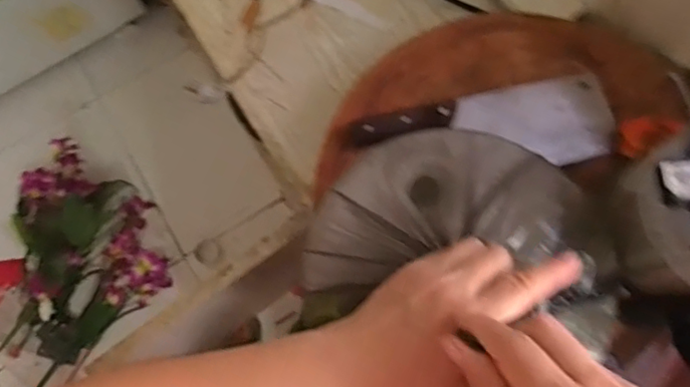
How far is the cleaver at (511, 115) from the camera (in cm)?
63.4
